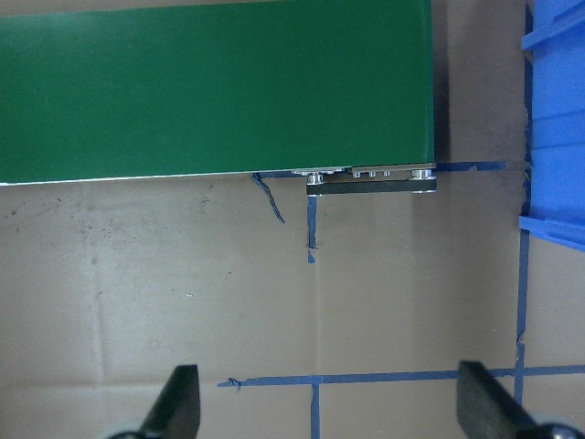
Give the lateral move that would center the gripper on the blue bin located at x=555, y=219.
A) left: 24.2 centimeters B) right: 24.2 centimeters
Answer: B
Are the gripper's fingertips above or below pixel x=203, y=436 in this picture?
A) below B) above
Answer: B
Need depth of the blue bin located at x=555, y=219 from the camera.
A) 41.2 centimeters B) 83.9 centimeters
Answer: A
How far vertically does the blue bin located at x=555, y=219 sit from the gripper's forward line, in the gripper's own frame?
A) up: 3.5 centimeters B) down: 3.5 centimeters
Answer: A
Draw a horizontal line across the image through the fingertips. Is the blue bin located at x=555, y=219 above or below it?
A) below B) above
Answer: B
